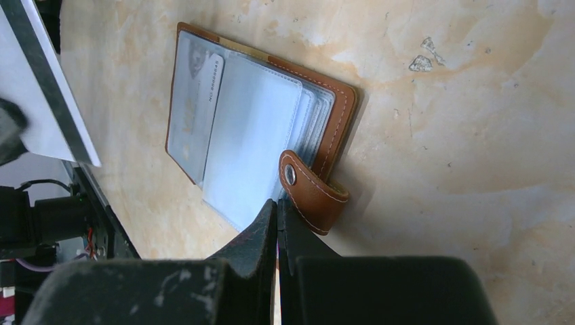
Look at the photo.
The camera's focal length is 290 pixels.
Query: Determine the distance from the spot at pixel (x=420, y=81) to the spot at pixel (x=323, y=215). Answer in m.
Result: Roughly 0.065 m.
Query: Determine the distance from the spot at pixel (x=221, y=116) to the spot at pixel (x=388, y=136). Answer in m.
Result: Roughly 0.098 m.
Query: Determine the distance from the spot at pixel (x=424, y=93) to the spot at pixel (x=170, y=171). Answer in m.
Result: Roughly 0.216 m.
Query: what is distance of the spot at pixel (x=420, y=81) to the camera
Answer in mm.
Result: Roughly 106 mm.
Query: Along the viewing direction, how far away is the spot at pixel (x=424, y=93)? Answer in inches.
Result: Roughly 4.1 in.
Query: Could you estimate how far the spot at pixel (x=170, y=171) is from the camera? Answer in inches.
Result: Roughly 10.1 in.
